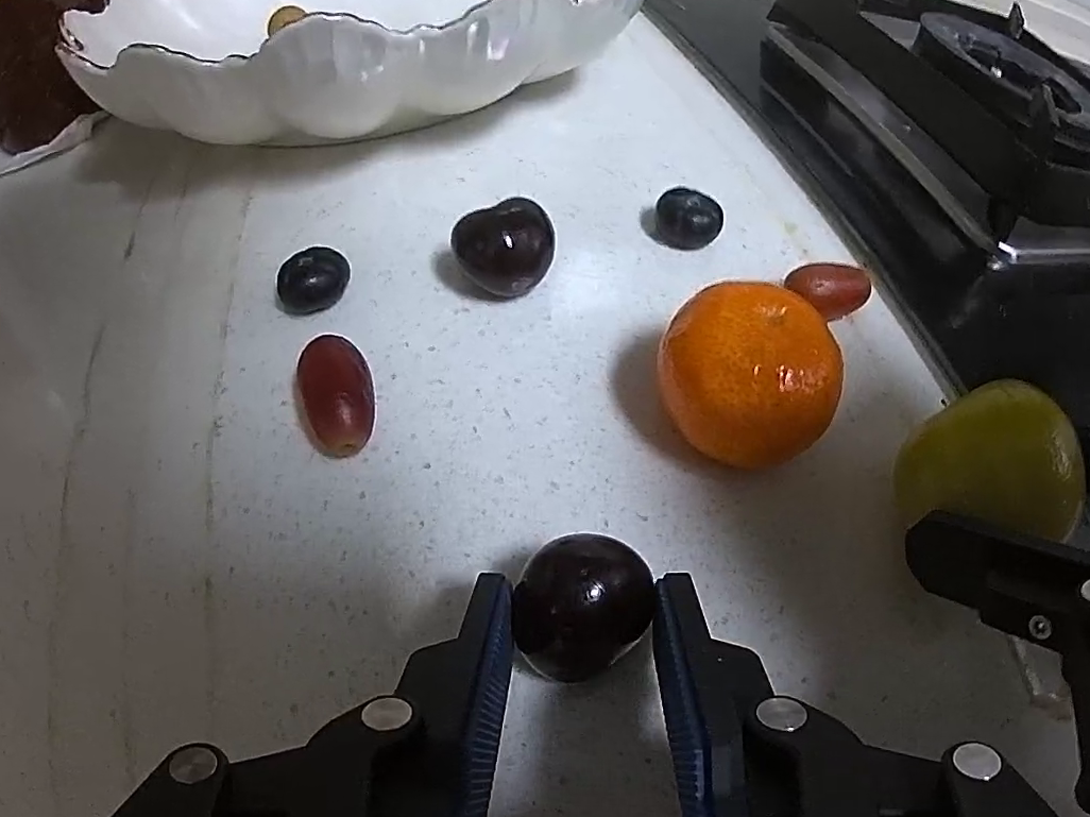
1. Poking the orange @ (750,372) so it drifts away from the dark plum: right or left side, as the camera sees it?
left
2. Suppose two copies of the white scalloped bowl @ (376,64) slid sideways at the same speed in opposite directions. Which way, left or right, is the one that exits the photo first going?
left
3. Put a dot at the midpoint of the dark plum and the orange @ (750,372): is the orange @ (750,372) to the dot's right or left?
right
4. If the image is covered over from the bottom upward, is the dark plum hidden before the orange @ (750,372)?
yes
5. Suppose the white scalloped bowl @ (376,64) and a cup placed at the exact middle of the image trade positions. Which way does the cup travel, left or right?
left
